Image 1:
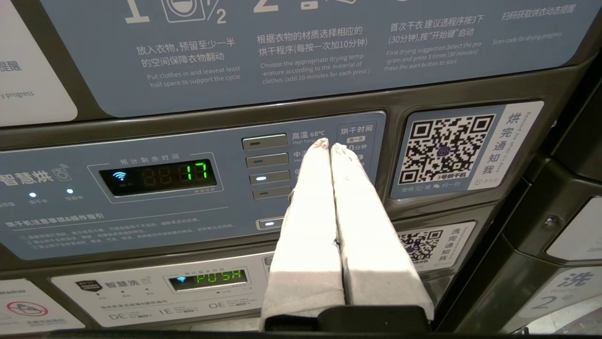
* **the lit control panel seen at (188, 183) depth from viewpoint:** 0.25 m.
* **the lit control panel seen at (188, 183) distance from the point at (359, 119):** 0.15 m.
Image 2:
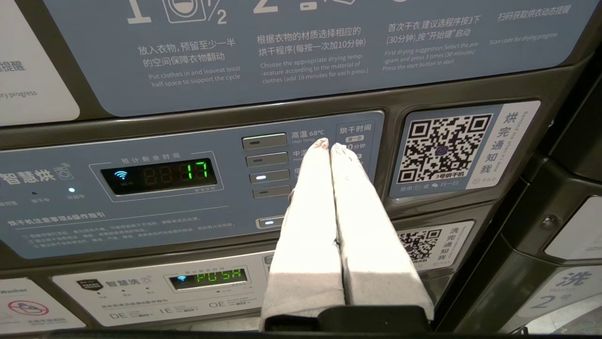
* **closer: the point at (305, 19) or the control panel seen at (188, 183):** The point at (305, 19).
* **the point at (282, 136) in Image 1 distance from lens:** 0.23 m.
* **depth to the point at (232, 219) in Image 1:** 0.29 m.
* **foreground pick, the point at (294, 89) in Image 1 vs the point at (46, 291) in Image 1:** The point at (294, 89) in Image 1.
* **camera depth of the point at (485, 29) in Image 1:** 0.20 m.
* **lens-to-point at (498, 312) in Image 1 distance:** 0.57 m.
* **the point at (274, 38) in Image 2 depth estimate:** 0.19 m.
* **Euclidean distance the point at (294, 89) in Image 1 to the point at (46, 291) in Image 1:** 0.35 m.
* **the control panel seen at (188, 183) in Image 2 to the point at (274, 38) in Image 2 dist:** 0.14 m.
